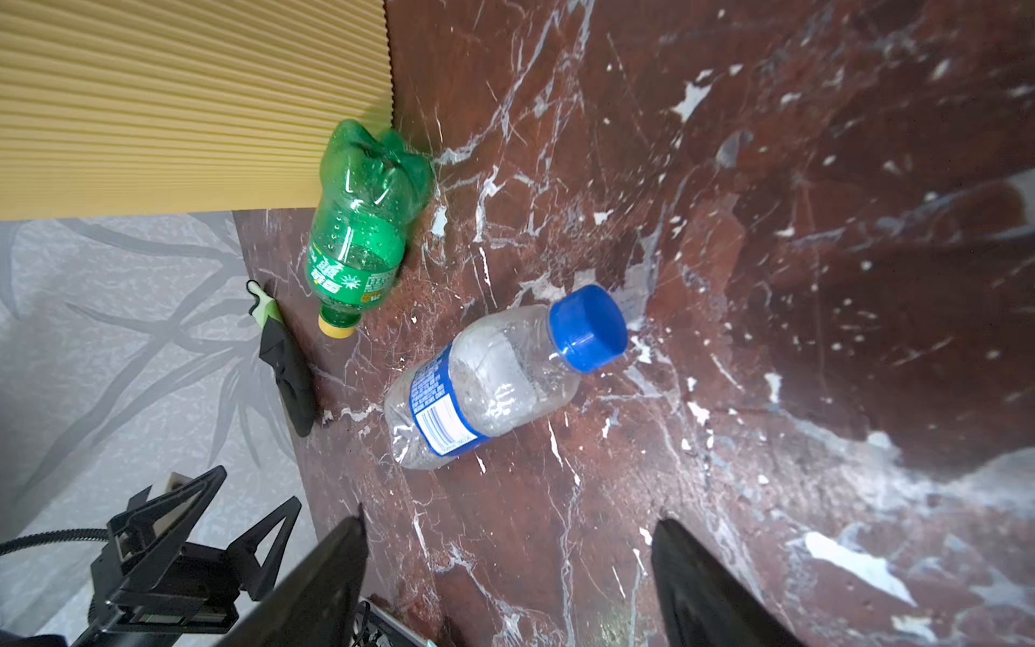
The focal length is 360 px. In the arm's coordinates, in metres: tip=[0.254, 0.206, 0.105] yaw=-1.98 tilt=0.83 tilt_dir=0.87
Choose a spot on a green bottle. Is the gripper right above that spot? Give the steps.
Green bottle: at (379, 180)
Where the gripper would land: (658, 409)
Gap right in the image: about -0.148 m
Gap up in the image: about 0.096 m
Image right, in the arm's axes = (cos(yaw), sin(yaw)) = (cos(-1.98), sin(-1.98)) = (-0.398, -0.917)
Image up, in the arm's axes = (-sin(yaw), cos(yaw)) = (0.917, -0.398)
Move = gap right * image right + gap up * image up = -0.148 * (-0.398, -0.917) + 0.096 * (0.917, -0.398) = (0.147, 0.098) m
New position = tip + move = (0.254, 0.206) + (0.147, 0.098) = (0.401, 0.304) m
Length of the move = sqrt(0.147^2 + 0.098^2) = 0.177 m
Lined up (within 0.02 m)? 0.177 >= 0.02, so no
